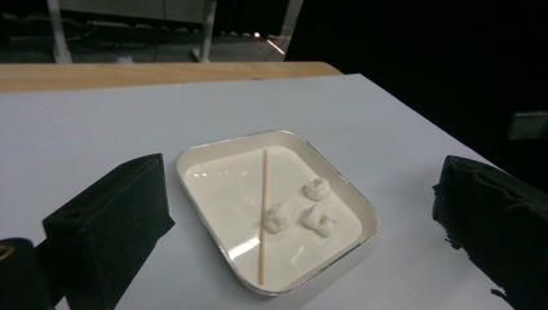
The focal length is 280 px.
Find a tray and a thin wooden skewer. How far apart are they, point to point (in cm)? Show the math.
Tray: pixel (220, 167), depth ≈ 27.3 cm
Thin wooden skewer: pixel (265, 156), depth ≈ 30.4 cm
Gap in the image plane ≈ 4.4 cm
Depth gap = 30.4 - 27.3 = 3.1 cm
Straight-line distance = √(gap in the image plane² + depth gap²) = √(4.4² + 3.1²) = 5.4 cm
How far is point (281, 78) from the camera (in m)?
0.51
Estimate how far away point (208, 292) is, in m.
0.18
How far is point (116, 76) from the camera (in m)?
0.38
